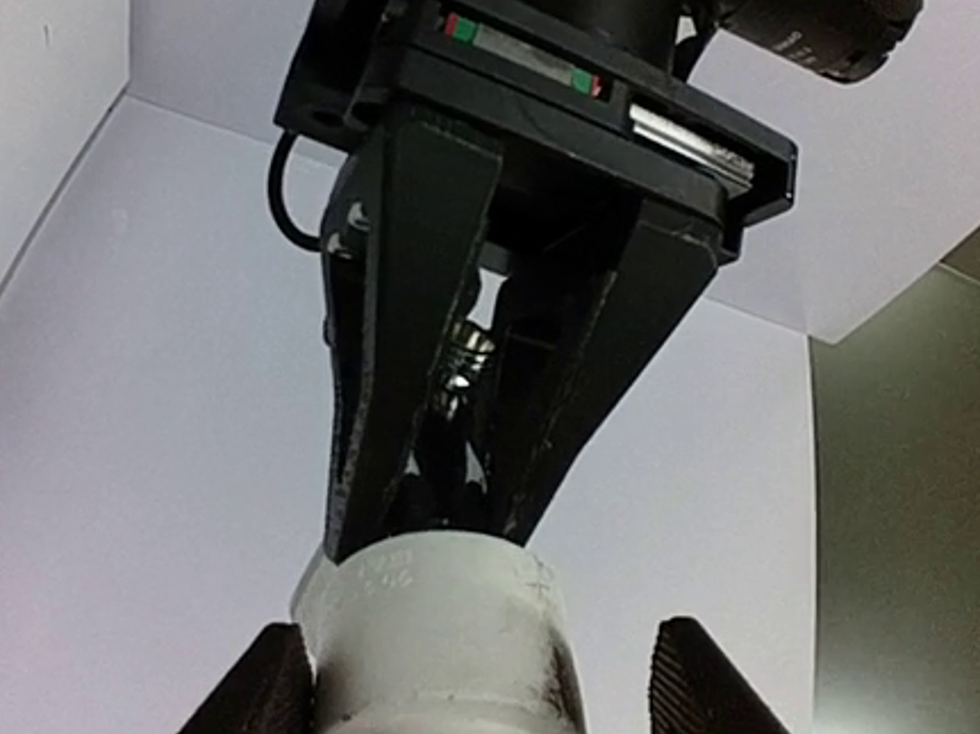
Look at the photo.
side offset the white fitting at column 446, row 676 (mm)	7 left
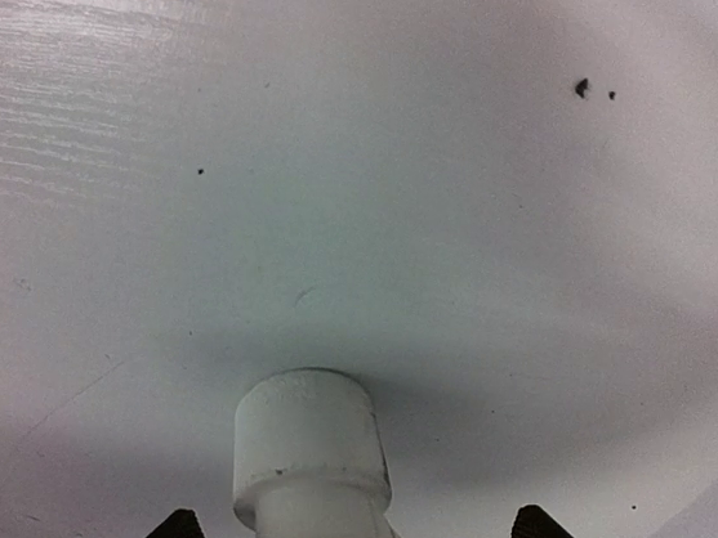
side offset the white fitting (mm)	11 left
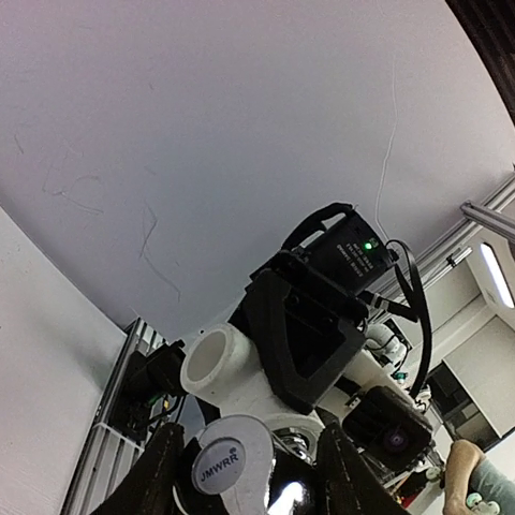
side offset the white fitting at column 222, row 372 (mm)	13 left
